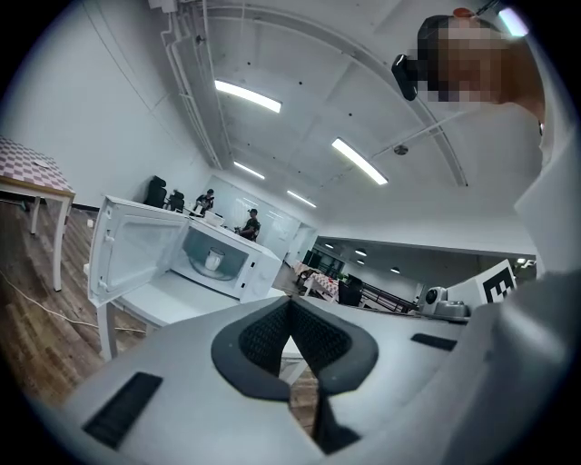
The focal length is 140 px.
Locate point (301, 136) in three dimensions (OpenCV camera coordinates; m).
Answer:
(0.311, -2.447, 3.140)

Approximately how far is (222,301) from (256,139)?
16.070 ft

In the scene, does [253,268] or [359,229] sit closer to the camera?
[253,268]

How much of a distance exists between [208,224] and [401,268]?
323.86 inches

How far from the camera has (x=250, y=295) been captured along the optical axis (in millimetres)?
537

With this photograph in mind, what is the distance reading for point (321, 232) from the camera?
5769 millimetres

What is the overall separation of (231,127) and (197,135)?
45.89 inches

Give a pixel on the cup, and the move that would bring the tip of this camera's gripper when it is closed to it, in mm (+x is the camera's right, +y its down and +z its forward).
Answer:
(214,261), offset (-355, 87, 470)

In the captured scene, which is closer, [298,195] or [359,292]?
[359,292]

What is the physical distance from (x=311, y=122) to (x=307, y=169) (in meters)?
1.996

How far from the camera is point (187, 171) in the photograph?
3.625 metres

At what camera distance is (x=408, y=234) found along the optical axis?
7.954 feet

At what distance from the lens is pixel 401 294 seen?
5666 mm

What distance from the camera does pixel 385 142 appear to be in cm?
209.6

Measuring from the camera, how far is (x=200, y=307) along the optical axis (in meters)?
0.383

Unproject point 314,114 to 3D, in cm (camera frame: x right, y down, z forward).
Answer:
(51.6, -242.6, 233.5)

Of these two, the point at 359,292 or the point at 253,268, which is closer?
the point at 253,268

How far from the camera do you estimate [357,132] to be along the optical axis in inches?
88.86
